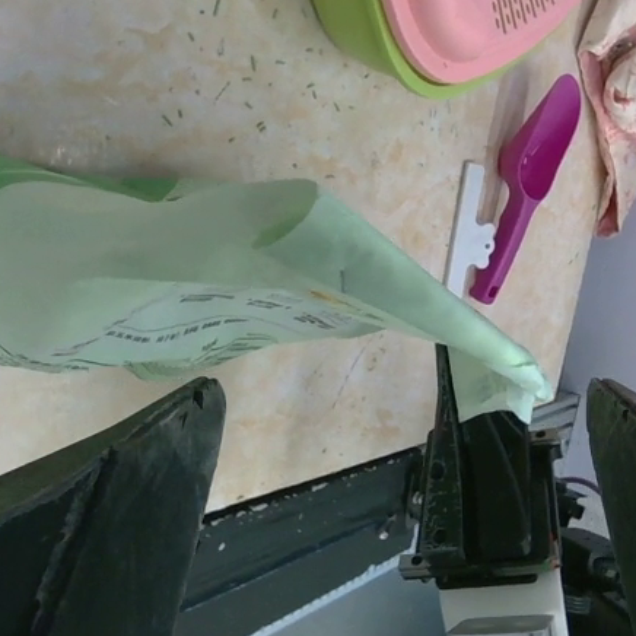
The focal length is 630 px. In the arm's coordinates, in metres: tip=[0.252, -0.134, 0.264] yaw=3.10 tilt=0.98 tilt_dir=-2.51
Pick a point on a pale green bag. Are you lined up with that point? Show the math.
Pale green bag: at (175, 273)
Going straight down, the gripper lands at: (8, 237)
Offset right in the image: about -0.014 m, after correcting for the viewing angle (in raw pixels, the point is right of the landing spot)
Offset up in the image: about 0.018 m, after correcting for the viewing angle (in raw pixels, the point is below the landing spot)
Image right, in the arm's axes = (cos(yaw), sin(yaw)) = (cos(3.10), sin(3.10)) = (-0.999, 0.042)
Image up, in the arm's axes = (-sin(yaw), cos(yaw)) = (-0.042, -0.999)
Move = offset right * image right + offset up * image up = -0.014 * (-0.999, 0.042) + 0.018 * (-0.042, -0.999) = (0.013, -0.019) m
New position = tip + move = (0.252, -0.134) + (0.013, -0.019) = (0.265, -0.153) m
Length of the move = sqrt(0.013^2 + (-0.019)^2) = 0.023 m
Lined up (within 0.02 m)? 0.023 >= 0.02, so no
